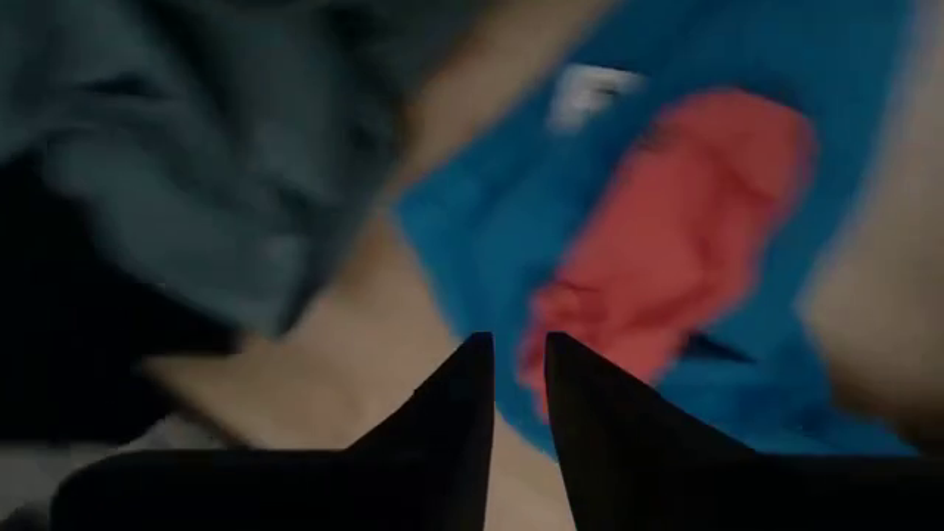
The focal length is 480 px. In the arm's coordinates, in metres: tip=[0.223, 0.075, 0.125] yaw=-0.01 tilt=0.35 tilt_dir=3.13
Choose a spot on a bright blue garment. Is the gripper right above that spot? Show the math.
Bright blue garment: pixel (826, 89)
Where the gripper would land: (583, 237)
Offset right in the image ~ 0.075 m
Offset up in the image ~ 0.056 m
Image right, in the arm's axes = (cos(yaw), sin(yaw)) = (cos(-0.01), sin(-0.01)) = (1.000, -0.010)
Image up, in the arm's axes = (-sin(yaw), cos(yaw)) = (0.010, 1.000)
Move = offset right * image right + offset up * image up = 0.075 * (1.000, -0.010) + 0.056 * (0.010, 1.000) = (0.076, 0.055) m
Goal = tip + move = (0.223, 0.075) + (0.076, 0.055) = (0.299, 0.130) m
Length of the move = sqrt(0.076**2 + 0.055**2) = 0.094 m
Lined up (within 0.02 m)? 0.094 >= 0.02, so no
